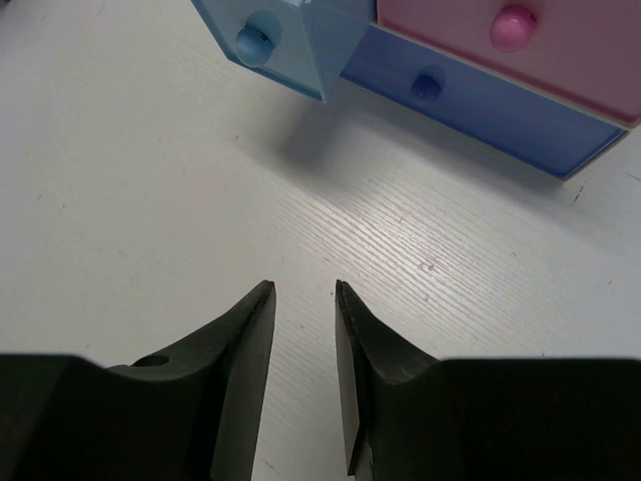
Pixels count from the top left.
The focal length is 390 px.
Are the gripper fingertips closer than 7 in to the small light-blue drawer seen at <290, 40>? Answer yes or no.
Yes.
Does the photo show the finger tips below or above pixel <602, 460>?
Above.
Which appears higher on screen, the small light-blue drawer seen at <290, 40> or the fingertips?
The small light-blue drawer seen at <290, 40>.
